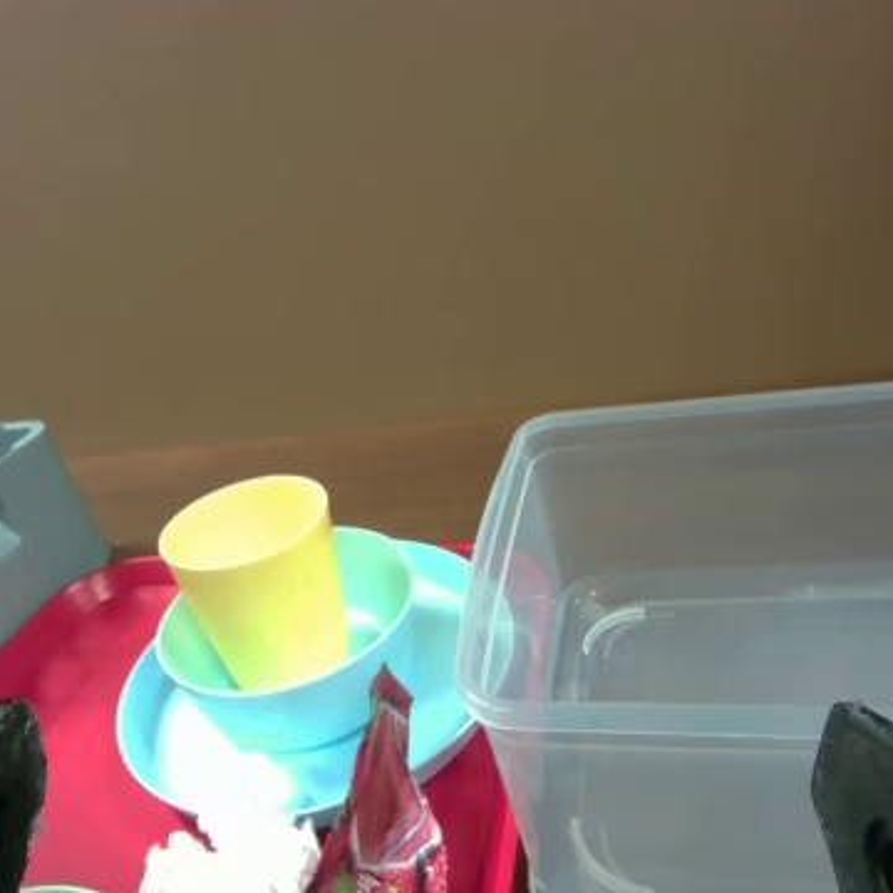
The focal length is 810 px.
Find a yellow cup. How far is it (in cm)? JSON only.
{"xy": [256, 604], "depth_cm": 32.7}
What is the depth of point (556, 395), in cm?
62.4
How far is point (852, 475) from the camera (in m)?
0.342
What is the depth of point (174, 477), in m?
0.644
